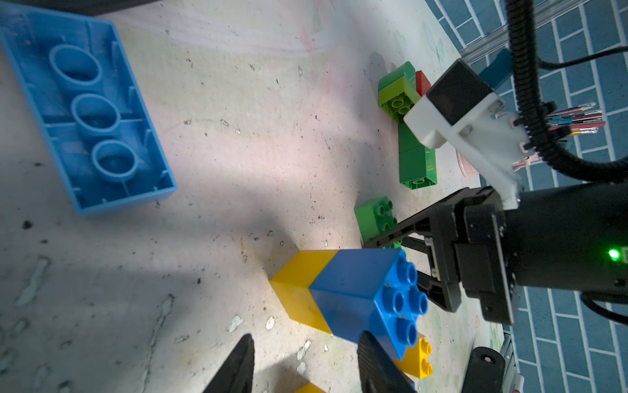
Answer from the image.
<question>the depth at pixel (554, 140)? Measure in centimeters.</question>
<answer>11.3 cm</answer>
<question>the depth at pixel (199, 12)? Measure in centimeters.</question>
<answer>13.1 cm</answer>
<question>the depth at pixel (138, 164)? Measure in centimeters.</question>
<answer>9.4 cm</answer>
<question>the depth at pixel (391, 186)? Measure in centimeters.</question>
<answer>26.0 cm</answer>
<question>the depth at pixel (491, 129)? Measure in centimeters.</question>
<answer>13.1 cm</answer>
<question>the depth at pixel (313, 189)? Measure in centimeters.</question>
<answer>17.5 cm</answer>
